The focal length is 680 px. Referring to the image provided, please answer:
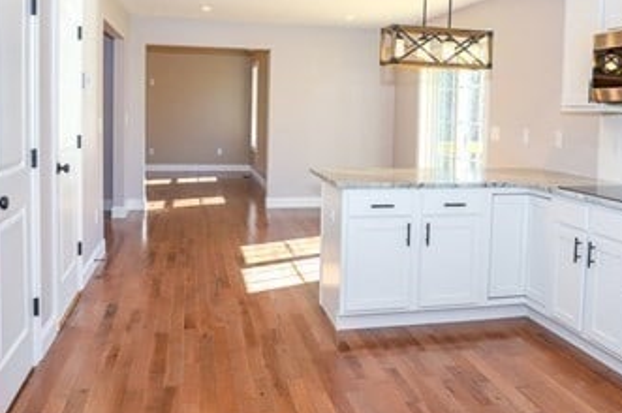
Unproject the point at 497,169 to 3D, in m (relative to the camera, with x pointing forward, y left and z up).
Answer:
(5.16, -1.45, 0.28)

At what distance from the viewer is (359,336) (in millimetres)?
4010

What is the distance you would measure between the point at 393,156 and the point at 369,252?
4.92m

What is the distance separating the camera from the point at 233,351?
3.79 m

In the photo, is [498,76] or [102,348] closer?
[102,348]

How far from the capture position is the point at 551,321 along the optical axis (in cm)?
400

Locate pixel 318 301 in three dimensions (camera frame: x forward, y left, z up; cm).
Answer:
(467, -6, -63)

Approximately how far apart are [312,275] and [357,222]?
1529mm

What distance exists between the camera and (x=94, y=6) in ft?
17.4

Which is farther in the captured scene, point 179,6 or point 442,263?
point 179,6

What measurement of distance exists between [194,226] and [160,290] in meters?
2.46

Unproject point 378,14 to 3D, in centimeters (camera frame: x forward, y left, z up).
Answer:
(709, -72, 207)

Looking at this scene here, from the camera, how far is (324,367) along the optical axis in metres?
3.58

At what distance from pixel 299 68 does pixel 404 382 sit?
19.0 feet

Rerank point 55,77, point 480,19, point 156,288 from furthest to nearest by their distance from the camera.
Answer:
point 480,19
point 156,288
point 55,77

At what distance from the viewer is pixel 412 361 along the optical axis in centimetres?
364

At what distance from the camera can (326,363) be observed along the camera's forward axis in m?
3.63

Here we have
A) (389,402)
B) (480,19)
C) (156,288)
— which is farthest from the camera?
(480,19)

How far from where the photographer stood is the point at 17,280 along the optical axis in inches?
127

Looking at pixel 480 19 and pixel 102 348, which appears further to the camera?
pixel 480 19

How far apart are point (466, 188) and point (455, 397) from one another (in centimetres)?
133

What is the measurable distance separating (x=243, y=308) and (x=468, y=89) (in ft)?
11.7

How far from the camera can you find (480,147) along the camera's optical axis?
6500mm
